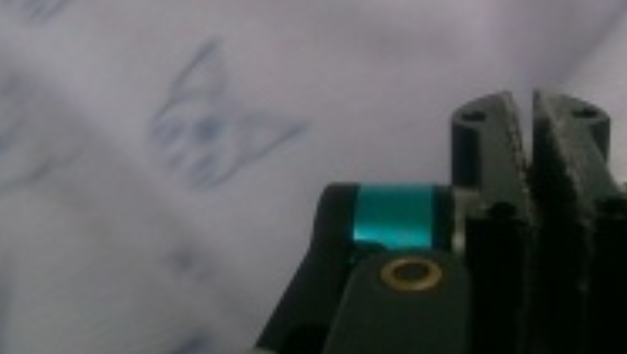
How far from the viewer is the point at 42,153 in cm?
14.4

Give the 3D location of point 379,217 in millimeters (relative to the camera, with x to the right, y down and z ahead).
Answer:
(8, 5, 83)

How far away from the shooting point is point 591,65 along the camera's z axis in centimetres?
14.3

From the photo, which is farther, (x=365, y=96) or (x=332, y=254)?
(x=365, y=96)

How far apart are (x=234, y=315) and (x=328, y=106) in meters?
0.04

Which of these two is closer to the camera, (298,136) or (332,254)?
(332,254)

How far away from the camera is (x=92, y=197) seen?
14.0 centimetres

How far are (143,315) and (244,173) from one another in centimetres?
3.0

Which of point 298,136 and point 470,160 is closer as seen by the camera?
point 470,160

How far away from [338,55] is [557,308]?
0.08m

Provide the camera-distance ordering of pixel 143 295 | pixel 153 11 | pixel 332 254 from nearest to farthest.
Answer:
1. pixel 332 254
2. pixel 143 295
3. pixel 153 11

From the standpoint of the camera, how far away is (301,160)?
14.0cm

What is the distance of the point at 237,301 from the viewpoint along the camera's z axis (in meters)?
0.13

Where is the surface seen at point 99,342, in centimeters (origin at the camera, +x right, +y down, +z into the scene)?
(-3.4, 2.7, 13.1)

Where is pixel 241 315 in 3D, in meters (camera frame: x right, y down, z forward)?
(-0.012, 0.023, 0.130)

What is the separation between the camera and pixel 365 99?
0.14 meters

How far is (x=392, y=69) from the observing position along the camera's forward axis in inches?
5.73

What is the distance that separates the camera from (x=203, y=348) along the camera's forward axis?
12.9cm

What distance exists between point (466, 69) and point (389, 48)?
0.053ft

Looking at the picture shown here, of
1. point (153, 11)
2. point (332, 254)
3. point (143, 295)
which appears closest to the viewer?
point (332, 254)

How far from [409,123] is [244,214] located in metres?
0.04

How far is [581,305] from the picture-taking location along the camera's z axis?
0.253 feet

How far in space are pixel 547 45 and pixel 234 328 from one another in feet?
0.27
